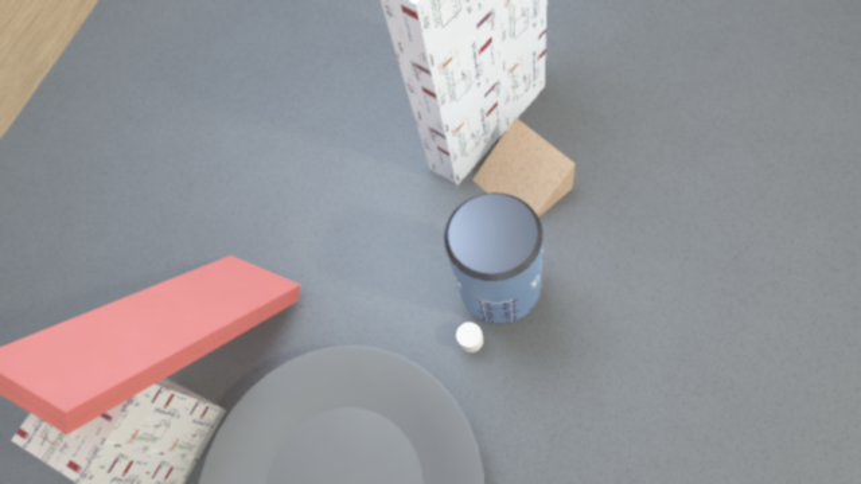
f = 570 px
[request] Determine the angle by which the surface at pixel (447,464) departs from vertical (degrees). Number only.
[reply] 70
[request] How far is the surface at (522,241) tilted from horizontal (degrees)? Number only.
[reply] 0
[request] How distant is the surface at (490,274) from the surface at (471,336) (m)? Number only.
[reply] 0.096
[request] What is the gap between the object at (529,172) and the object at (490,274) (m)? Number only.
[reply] 0.028
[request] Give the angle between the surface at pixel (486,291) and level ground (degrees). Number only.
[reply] 90
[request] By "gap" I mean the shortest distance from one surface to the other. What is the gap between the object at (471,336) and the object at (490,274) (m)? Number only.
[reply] 0.009
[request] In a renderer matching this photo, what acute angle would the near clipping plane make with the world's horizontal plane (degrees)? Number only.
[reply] 28
